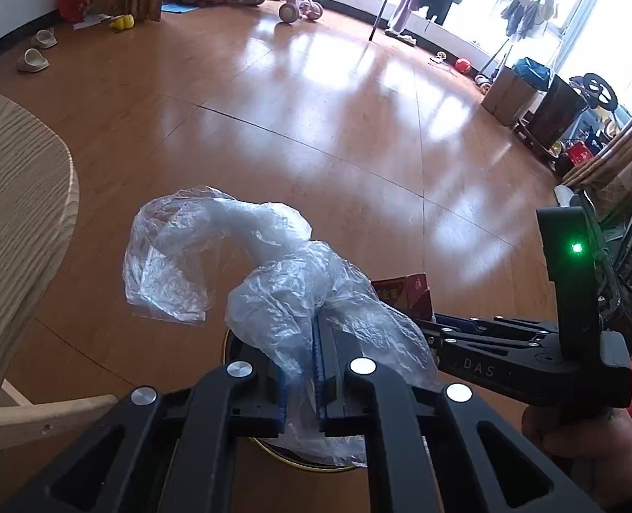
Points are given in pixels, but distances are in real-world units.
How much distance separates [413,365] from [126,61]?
1.412m

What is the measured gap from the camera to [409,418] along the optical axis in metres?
0.060

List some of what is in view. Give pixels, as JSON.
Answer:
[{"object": "crumpled clear plastic bag", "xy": [280, 287]}]

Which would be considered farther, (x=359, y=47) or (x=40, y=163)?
(x=359, y=47)

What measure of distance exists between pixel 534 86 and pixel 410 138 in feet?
4.882

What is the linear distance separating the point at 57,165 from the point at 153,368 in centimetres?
43.3

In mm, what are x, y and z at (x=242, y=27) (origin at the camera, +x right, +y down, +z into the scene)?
(-404, -1313, 1380)

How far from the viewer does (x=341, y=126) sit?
1025 millimetres

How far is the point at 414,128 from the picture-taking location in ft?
4.000

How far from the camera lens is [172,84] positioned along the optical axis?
0.892 m

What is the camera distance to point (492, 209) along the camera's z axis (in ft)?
3.559

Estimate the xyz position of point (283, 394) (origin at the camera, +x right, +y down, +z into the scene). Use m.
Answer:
(-0.008, 0.037, 0.076)

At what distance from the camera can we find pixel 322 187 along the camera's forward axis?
2.706ft

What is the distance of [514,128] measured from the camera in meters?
1.900

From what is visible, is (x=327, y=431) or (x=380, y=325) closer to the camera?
(x=327, y=431)

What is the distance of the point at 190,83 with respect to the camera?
3.036ft

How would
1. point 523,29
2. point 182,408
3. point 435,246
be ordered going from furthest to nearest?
1. point 523,29
2. point 435,246
3. point 182,408

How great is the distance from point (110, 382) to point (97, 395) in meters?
0.037
